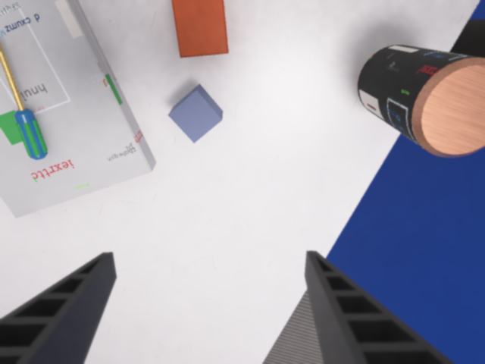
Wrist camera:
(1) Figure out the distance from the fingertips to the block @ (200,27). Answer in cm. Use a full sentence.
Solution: From the fingertips, the distance to the block @ (200,27) comes to 22.7 centimeters.
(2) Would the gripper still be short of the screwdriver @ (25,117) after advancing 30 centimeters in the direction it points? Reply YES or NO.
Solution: NO
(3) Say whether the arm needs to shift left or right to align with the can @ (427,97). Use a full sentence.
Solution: Aligning the TCP with the can @ (427,97) requires a shift to the right.
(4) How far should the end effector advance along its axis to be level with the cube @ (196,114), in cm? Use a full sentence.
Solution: Counting only the direction the gripper points, the cube @ (196,114) is ahead of the jaw tips by 20.1 centimeters.
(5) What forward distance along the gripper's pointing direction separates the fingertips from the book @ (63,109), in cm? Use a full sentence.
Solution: Ignoring sideways offset, the book @ (63,109) is ahead of the fingertips along the gripper's axis by 20.9 centimeters.
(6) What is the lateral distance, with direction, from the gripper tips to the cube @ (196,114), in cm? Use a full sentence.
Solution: The lateral move that lines the hand up with the cube @ (196,114) is 2.5 centimeters to the left.
